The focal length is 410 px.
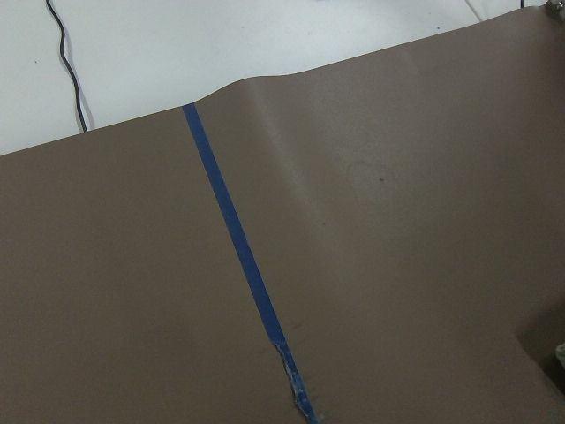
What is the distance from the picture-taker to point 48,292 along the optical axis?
0.27m

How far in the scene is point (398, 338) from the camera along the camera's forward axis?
27.9cm

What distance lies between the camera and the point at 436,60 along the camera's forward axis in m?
0.37

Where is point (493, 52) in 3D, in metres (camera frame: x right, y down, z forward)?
(0.194, -0.150, 0.379)

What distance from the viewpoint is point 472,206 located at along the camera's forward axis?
1.050 feet

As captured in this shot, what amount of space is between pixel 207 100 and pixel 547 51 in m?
0.32

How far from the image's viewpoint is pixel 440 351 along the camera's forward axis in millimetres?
278

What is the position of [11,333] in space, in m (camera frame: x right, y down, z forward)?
(-0.175, 0.077, 0.263)

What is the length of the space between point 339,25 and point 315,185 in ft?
0.98

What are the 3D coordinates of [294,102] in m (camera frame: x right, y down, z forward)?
(0.010, -0.093, 0.342)

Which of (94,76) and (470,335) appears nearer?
(470,335)

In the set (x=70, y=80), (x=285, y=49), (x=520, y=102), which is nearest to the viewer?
(x=520, y=102)

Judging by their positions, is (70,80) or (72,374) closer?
(72,374)

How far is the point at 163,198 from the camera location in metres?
0.30

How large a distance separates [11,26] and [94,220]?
1.122ft

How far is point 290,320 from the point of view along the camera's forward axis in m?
0.28

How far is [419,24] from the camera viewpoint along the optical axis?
52.8cm

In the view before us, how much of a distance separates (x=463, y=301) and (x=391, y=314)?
0.05m

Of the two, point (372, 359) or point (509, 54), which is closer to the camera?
point (372, 359)

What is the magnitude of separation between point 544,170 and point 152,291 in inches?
12.64

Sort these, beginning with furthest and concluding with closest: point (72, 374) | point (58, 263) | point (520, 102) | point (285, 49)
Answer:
point (285, 49)
point (520, 102)
point (58, 263)
point (72, 374)

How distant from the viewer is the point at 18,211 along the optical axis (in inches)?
11.48

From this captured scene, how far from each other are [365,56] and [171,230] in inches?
8.93
